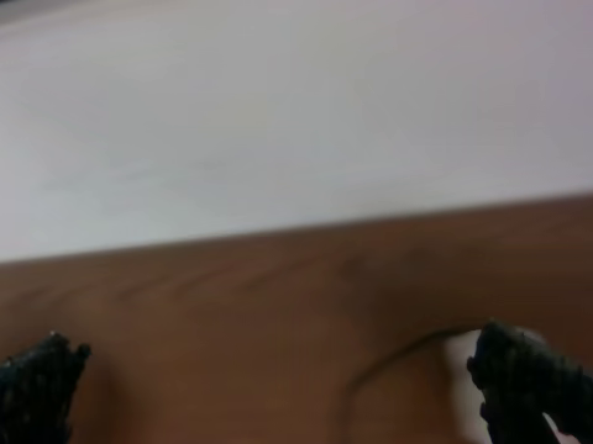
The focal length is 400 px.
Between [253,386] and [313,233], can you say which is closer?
[253,386]

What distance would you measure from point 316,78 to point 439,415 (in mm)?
373

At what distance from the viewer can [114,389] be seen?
481mm

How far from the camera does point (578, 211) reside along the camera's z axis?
53.1 cm

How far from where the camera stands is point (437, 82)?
461 millimetres

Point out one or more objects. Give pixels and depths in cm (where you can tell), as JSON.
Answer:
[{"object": "pale wall", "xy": [243, 123], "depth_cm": 49.7}, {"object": "adapter", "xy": [463, 361]}]

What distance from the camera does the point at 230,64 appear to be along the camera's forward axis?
17.54 inches

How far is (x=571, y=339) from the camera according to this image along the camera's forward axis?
423mm

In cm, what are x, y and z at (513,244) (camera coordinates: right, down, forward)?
(26.6, 2.8, 51.6)

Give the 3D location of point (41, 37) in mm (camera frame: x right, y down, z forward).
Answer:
(-286, -207, 422)

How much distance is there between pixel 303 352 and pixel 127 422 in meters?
0.22

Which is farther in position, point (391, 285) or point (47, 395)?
point (391, 285)

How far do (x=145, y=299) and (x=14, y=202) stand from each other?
26.6 cm

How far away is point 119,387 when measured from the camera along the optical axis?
18.86 inches

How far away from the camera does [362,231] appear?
58.1 centimetres

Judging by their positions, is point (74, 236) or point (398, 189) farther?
point (74, 236)

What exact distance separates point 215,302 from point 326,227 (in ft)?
0.64

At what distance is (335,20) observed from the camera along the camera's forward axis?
16.32 inches
